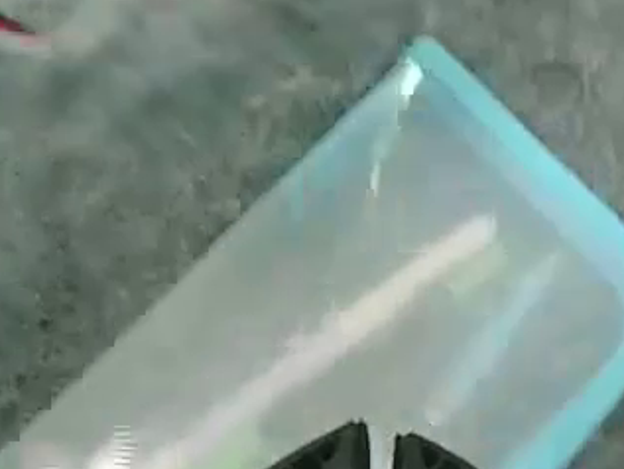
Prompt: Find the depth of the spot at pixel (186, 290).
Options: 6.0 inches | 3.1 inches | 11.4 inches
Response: 11.4 inches

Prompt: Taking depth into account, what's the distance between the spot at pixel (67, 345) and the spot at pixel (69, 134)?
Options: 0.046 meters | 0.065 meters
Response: 0.065 meters

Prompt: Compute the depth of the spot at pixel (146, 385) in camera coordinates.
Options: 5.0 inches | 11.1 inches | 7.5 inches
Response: 11.1 inches

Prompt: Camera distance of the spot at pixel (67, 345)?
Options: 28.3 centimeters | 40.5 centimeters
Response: 28.3 centimeters

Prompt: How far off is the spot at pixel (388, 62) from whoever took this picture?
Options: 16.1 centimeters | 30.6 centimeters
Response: 30.6 centimeters

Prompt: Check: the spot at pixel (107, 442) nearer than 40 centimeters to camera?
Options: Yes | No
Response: Yes

